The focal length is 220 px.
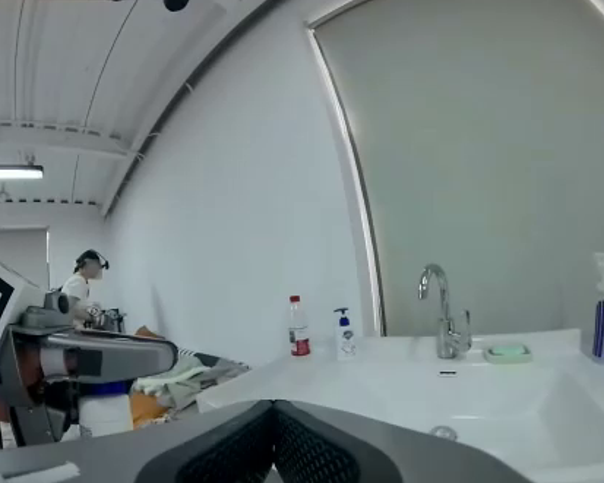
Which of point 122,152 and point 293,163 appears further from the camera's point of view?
point 122,152

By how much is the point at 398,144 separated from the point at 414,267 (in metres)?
0.492

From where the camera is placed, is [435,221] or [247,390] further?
[435,221]

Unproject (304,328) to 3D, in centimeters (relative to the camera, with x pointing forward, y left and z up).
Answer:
(65.6, -1.3, -27.0)

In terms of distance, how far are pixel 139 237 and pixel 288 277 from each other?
1.963 metres

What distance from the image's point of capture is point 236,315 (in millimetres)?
1060

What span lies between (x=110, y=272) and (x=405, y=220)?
404.0cm

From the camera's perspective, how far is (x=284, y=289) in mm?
903

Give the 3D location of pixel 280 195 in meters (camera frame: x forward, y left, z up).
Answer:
(0.958, 0.092, 0.199)

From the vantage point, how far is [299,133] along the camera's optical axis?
92.9 cm

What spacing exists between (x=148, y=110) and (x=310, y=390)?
99.12 inches

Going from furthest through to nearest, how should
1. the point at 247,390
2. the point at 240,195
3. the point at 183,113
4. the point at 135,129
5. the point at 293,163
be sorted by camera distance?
the point at 135,129
the point at 183,113
the point at 240,195
the point at 293,163
the point at 247,390

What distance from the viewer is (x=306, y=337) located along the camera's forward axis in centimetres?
64.9

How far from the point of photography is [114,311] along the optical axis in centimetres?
250.5

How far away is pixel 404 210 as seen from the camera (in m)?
0.848

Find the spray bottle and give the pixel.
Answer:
[603,308]

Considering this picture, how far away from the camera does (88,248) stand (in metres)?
2.692

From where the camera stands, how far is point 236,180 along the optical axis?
3.691 feet
